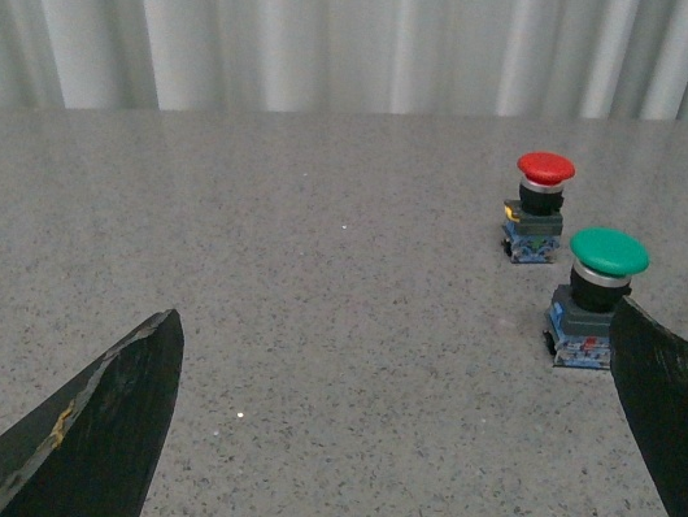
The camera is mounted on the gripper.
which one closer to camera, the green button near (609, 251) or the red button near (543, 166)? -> The green button
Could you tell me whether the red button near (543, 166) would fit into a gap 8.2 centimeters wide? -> Yes
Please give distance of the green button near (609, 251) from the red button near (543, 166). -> 10.5 centimeters
